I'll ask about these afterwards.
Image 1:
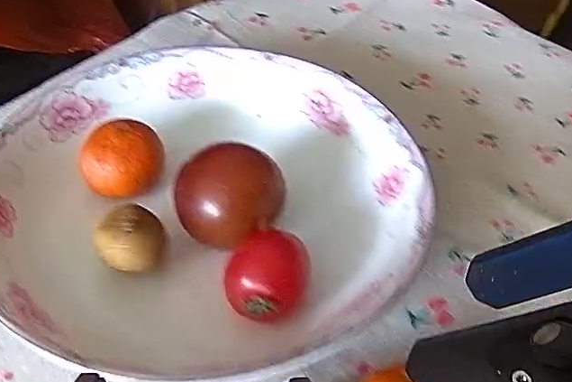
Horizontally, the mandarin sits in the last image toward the left.
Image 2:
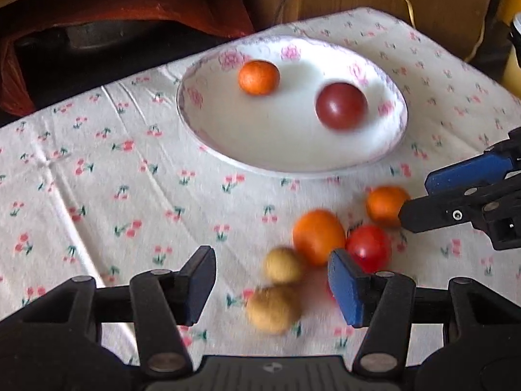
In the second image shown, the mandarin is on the right.
